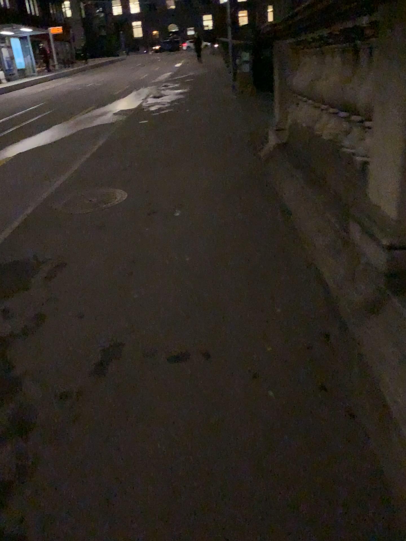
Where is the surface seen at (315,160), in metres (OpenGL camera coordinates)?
(0.80, 0.73, -3.16)

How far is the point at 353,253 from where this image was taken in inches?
76.0

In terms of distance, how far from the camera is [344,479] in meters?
1.44

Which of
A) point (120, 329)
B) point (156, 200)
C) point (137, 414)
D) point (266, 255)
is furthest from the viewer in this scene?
point (156, 200)

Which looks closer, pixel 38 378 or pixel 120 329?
pixel 38 378

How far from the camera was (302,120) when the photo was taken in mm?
3609

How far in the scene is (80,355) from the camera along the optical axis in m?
2.21

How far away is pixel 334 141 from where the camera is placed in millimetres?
2729

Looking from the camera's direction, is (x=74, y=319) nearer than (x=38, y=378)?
No

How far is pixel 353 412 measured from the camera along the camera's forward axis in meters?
1.69

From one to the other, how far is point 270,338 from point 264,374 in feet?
0.81

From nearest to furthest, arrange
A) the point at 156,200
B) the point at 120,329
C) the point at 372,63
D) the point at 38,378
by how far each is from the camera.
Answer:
the point at 372,63 < the point at 38,378 < the point at 120,329 < the point at 156,200

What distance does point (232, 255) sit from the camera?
120 inches

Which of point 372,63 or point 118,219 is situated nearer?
point 372,63

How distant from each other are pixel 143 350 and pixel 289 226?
1573 millimetres

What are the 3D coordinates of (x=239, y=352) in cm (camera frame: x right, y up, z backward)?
(17, -41, -208)

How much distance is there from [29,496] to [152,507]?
0.44 metres

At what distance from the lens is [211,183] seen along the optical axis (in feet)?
14.8

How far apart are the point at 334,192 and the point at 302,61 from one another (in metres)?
1.84

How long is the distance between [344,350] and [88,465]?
42.3 inches

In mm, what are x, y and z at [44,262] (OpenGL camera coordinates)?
(-1152, 19, -3277)

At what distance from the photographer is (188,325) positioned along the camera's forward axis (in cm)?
235

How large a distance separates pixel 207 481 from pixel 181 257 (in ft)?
5.88
